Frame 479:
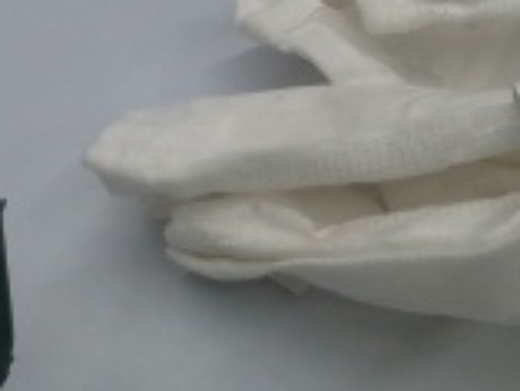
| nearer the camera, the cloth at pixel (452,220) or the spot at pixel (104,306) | The cloth at pixel (452,220). |
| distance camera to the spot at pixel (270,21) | 22.1 centimeters. |
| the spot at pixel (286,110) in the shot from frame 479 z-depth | 16.6 centimeters. |
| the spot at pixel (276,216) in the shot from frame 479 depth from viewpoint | 16.1 centimeters. |
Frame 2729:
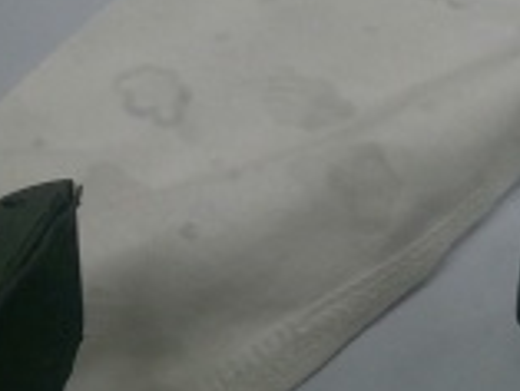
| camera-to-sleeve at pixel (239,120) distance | 14.4 centimeters. |
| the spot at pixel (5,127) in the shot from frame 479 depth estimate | 22.8 centimeters. |
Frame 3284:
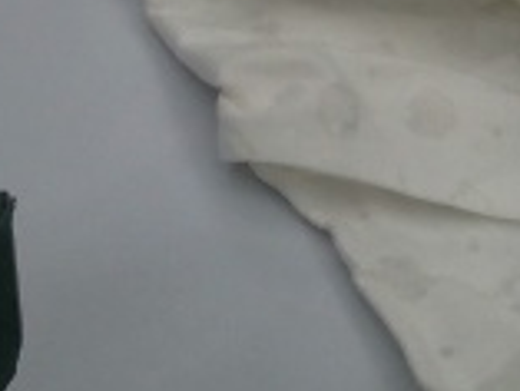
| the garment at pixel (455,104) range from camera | 20.4 centimeters. |
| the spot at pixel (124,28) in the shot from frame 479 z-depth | 27.8 centimeters. |
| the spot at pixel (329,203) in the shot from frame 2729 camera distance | 11.5 centimeters. |
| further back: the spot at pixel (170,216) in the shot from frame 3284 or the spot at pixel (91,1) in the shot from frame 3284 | The spot at pixel (91,1) in the shot from frame 3284. |
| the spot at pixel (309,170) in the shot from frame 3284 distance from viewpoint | 18.7 centimeters. |
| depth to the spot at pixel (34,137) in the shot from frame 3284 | 20.8 centimeters. |
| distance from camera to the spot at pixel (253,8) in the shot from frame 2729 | 15.9 centimeters. |
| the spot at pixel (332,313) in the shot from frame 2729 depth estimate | 12.2 centimeters. |
